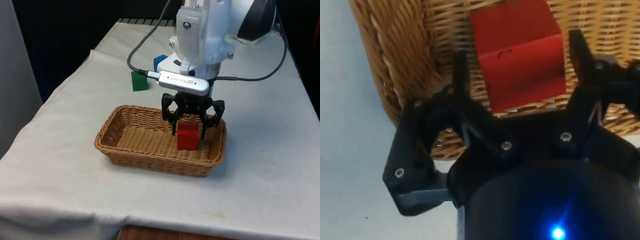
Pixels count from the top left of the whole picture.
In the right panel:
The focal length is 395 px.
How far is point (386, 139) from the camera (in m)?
0.357
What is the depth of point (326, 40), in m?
0.288
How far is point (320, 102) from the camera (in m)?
0.324
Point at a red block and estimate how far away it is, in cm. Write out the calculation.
Pixel: (511, 28)
Edge pixels: (508, 1), (534, 102)
Size in pixels = sqrt((534 - 508)**2 + (102 - 1)**2) = 104 px
Physical size ~ 6.8 cm
Depth = focal length * physical size / size in pixels = 395 * 6.8 / 104 = 25.8 cm
